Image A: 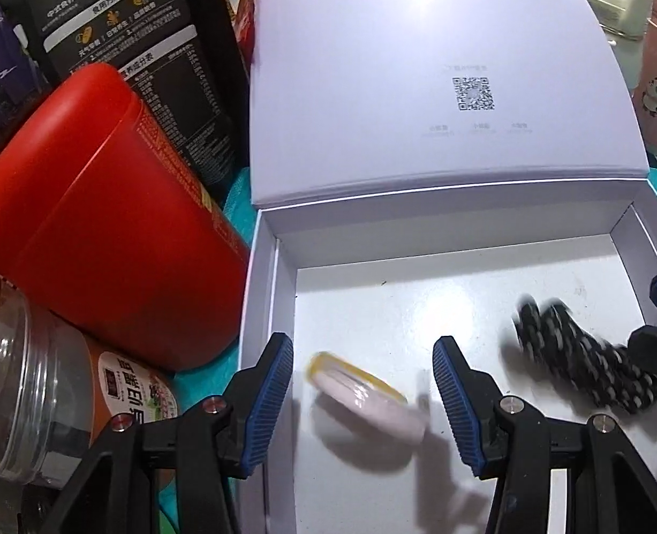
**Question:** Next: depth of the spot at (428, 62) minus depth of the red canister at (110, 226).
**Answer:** 3.4 centimetres

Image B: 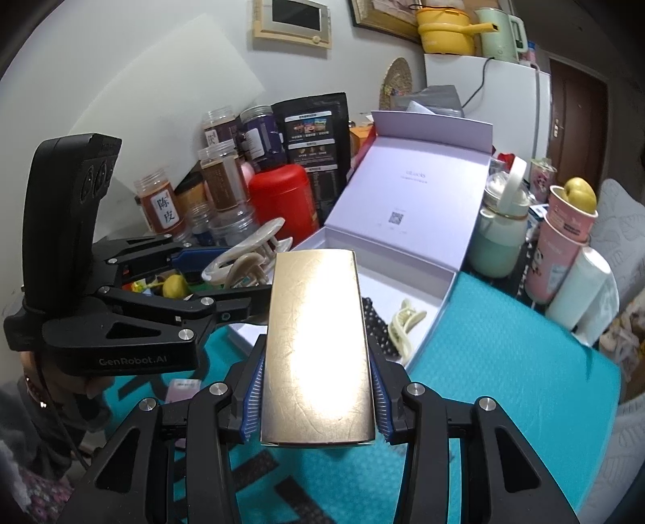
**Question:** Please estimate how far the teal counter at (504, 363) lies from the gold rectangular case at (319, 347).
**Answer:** 26.7 centimetres

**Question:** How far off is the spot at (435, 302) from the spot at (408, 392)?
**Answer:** 27.7 centimetres

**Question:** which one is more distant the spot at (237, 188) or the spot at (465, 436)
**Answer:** The spot at (237, 188)

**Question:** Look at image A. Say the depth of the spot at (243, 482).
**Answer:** 9.6 centimetres

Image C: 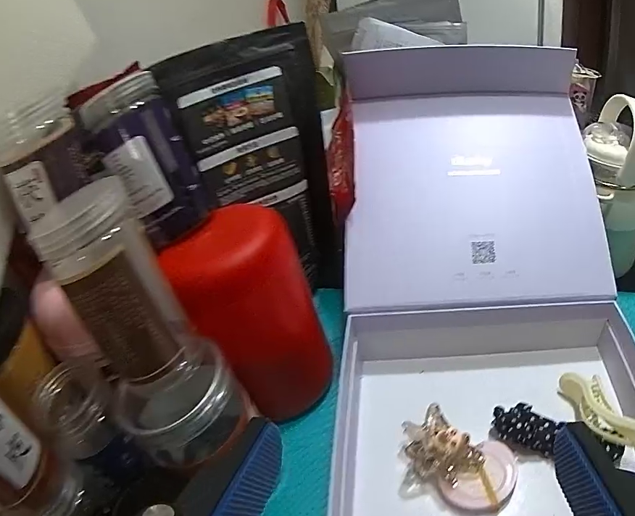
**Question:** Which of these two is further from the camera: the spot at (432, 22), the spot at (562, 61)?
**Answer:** The spot at (432, 22)

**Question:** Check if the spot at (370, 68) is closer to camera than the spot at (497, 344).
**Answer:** No

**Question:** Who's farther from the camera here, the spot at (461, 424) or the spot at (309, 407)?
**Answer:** The spot at (309, 407)

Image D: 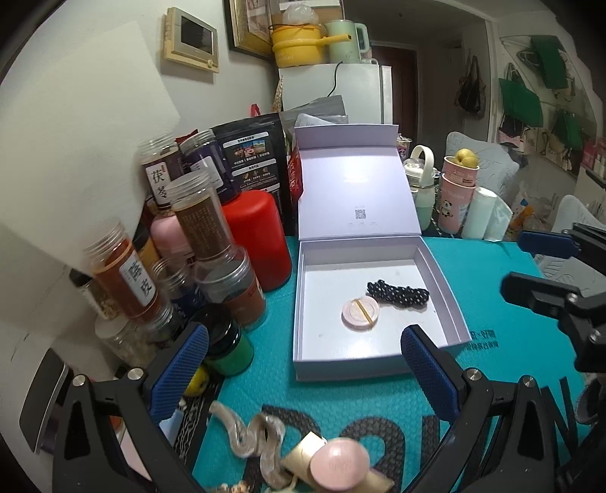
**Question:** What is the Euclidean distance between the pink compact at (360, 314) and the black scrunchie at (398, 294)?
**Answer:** 6.7 centimetres

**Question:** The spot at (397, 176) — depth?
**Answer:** 42.1 centimetres

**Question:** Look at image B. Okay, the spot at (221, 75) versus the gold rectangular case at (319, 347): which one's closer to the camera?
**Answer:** The gold rectangular case at (319, 347)

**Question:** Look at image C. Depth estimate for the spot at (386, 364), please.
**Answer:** 36.5 centimetres

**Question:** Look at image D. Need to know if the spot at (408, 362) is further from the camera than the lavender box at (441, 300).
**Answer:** No

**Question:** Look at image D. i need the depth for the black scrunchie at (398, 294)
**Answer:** 32.8 centimetres

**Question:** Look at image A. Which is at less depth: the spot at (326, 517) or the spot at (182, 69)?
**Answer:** The spot at (326, 517)

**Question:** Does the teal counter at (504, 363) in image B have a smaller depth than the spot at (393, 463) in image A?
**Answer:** No

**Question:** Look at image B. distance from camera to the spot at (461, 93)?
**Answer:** 61.6 centimetres

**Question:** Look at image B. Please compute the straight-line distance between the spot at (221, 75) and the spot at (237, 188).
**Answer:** 26.4 centimetres

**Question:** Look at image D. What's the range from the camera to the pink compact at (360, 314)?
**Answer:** 32.0 centimetres

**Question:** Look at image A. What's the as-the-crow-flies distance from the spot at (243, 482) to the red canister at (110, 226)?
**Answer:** 10.2 centimetres

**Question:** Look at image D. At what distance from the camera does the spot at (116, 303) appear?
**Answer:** 19.7 centimetres

